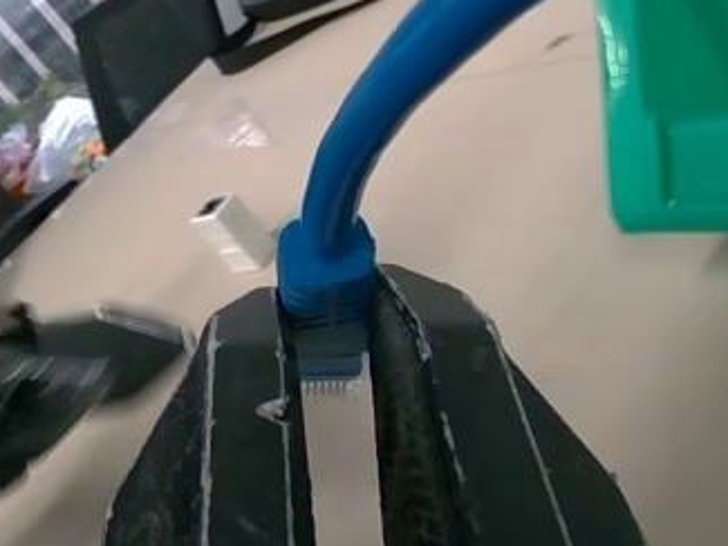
Give the depth of point [334, 173] relative to the camera.
(A) 3.0 inches
(B) 0.9 inches
(C) 1.4 inches
(D) 2.0 inches
Answer: A
How far away does point [619, 162] sit from the point where this was shot?
(A) 8.2 inches
(B) 4.1 inches
(C) 5.8 inches
Answer: A
Distance from point [334, 173] to point [619, 162]?
(A) 5.7 inches
(B) 3.2 inches
Answer: A
Which one is less deep in the scene, point [260, 455] or point [726, 27]?
(A) point [726, 27]
(B) point [260, 455]
Answer: B
For this photo, is point [641, 542] or point [408, 296] closer to the camera?
(A) point [641, 542]
(B) point [408, 296]
Answer: A
Depth of point [357, 341] from the viewer?
(A) 3.8 inches
(B) 0.8 inches
(C) 1.7 inches
Answer: A
